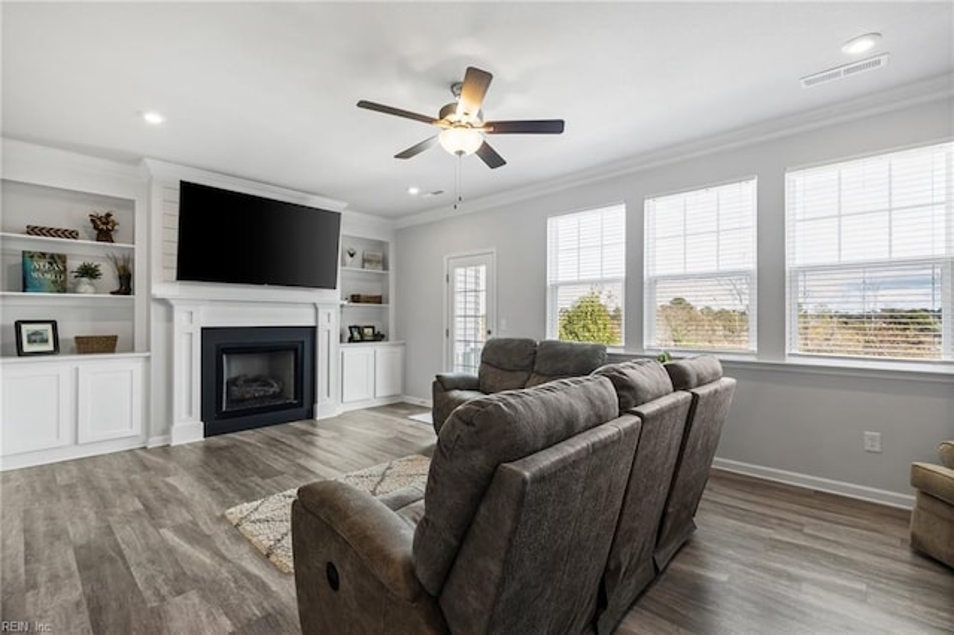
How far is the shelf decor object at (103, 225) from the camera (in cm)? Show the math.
Opposite edges: (107, 211), (107, 242)
True size ≈ 29.9 cm
Size in pixels = 242 - 211 = 31 px
Focal length ≈ 440 px
Distance = focal length * true size / size in pixels = 440 * 29.9 / 31 = 424.4 cm
